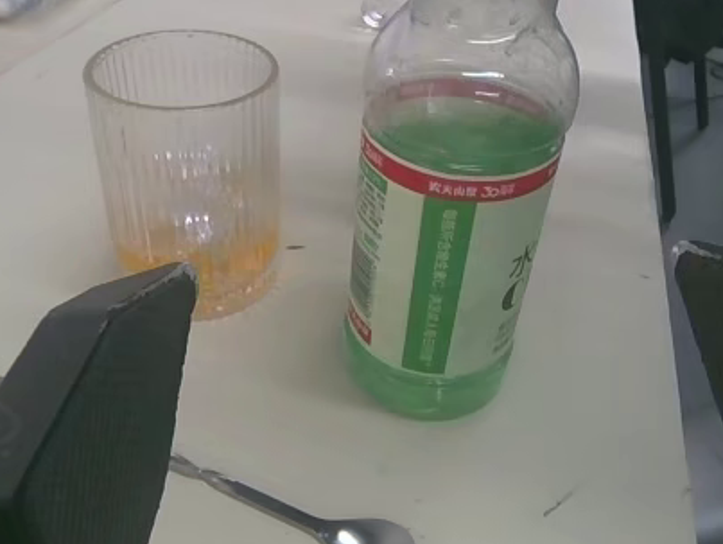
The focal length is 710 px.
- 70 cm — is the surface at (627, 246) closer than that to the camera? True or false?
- true
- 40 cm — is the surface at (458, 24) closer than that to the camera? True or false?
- true
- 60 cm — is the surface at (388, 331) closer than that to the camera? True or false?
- true
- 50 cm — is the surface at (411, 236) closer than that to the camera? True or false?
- true
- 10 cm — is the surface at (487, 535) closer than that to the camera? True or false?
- false
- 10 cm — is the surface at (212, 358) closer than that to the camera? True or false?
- false
